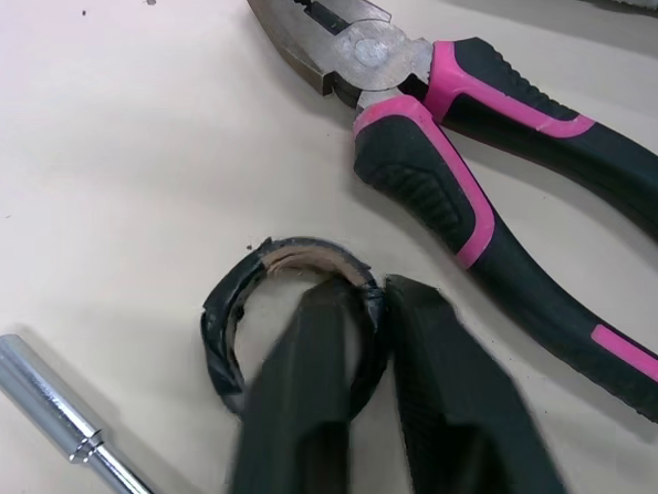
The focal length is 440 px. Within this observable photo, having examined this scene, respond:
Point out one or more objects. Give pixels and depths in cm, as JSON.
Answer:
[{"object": "black tape roll", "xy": [225, 321], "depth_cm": 9.8}]

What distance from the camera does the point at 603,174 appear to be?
0.10m

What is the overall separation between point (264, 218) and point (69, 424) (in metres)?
0.07

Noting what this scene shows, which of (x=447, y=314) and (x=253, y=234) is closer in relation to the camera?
(x=447, y=314)

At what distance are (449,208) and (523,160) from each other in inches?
1.21

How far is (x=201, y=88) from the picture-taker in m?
0.12

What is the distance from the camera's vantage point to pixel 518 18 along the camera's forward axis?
4.92 inches

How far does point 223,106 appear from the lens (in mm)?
122

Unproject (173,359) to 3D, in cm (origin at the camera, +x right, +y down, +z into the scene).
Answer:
(-3.7, 2.7, 10.2)

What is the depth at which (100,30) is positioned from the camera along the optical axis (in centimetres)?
13.2

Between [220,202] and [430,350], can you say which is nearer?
[430,350]

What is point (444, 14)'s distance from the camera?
12.7 cm

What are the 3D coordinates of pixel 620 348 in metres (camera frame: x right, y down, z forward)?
(0.060, 0.021, 0.087)

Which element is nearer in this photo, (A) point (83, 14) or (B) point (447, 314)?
(B) point (447, 314)

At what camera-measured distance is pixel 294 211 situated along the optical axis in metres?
0.11

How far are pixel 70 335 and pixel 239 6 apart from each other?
10.5cm

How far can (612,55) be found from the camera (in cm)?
12.1
